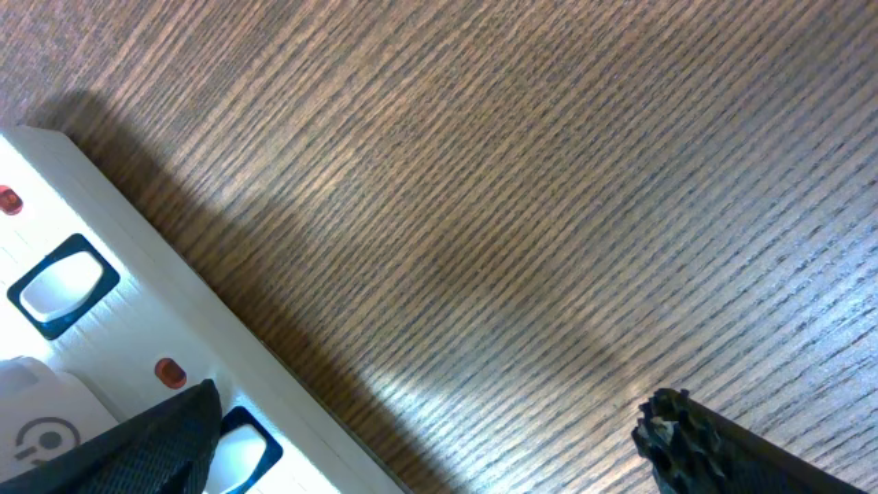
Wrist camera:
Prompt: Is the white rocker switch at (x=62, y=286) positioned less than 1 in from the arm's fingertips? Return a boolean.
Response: false

